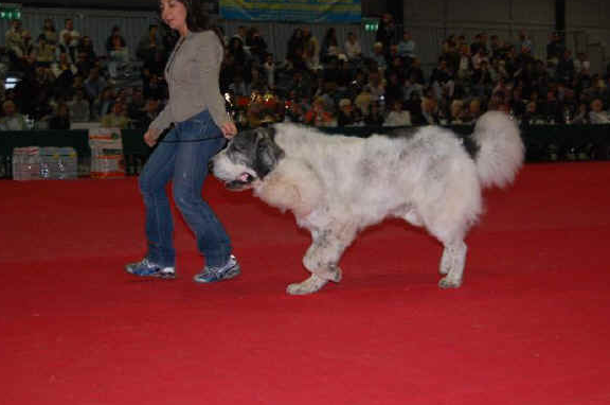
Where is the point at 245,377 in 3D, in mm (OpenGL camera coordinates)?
(-286, -839, -3662)

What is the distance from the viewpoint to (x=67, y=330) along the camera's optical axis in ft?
15.2

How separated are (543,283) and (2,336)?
3.83 meters

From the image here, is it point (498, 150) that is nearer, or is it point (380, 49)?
point (498, 150)

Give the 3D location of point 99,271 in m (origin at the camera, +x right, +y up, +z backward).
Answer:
(-1.78, -0.60, -6.61)

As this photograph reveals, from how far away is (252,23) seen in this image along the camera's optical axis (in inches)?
958

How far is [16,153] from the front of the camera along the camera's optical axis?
16251 millimetres

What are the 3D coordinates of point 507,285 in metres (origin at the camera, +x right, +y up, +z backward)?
(1.55, -0.63, -5.79)

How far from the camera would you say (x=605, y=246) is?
745 centimetres

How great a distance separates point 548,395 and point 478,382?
327mm

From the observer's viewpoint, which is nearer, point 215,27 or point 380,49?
point 215,27

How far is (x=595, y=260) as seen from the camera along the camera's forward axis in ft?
22.1

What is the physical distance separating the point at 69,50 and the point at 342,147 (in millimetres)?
16034

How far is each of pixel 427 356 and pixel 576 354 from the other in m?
0.78

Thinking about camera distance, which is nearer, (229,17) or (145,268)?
(145,268)

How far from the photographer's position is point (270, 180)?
5668 mm

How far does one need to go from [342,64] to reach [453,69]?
12.8 feet

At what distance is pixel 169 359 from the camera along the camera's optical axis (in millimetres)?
3975

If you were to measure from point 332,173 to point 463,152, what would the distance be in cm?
110

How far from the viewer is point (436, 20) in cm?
2882

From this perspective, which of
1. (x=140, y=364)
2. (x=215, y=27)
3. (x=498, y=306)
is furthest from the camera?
(x=215, y=27)

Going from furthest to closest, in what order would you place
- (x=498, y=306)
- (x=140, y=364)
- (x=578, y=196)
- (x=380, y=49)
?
(x=380, y=49) > (x=578, y=196) > (x=498, y=306) > (x=140, y=364)

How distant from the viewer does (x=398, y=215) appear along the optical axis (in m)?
6.22
